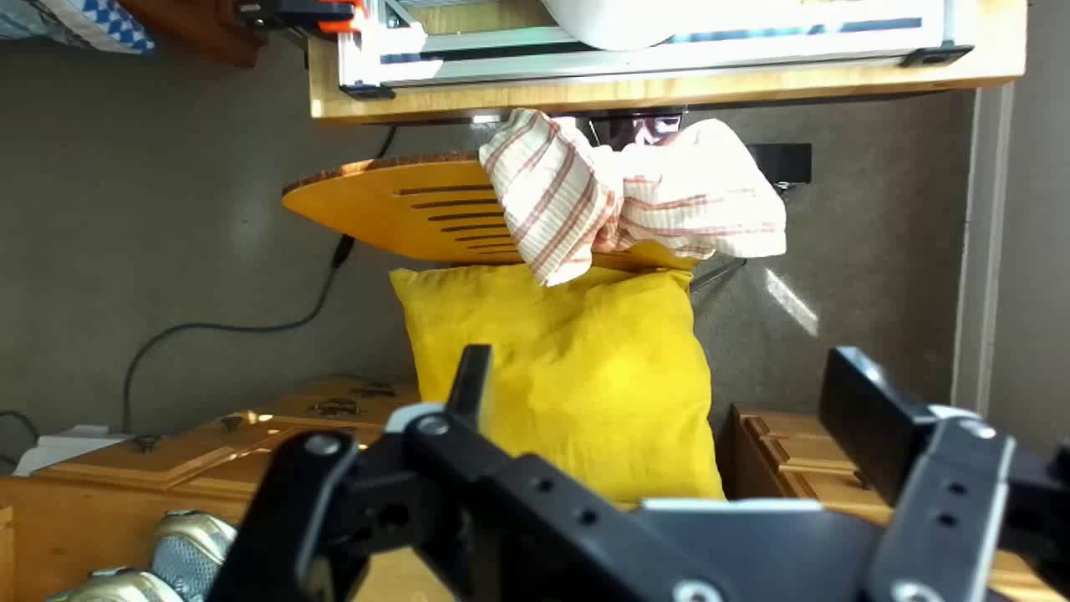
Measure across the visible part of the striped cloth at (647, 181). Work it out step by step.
True size ~ 22.0 cm
Edges: (501, 201), (755, 167)
Size in pixels = sqrt((755 - 501)**2 + (201 - 167)**2) = 256 px
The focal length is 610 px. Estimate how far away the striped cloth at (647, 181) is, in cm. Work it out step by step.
Depth = focal length * true size / size in pixels = 610 * 22.0 / 256 = 52.4 cm
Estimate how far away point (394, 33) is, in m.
0.479
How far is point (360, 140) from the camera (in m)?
1.343
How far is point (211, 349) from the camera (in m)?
1.435
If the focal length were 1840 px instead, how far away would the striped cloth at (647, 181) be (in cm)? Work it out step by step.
Depth = focal length * true size / size in pixels = 1840 * 22.0 / 256 = 158.1 cm
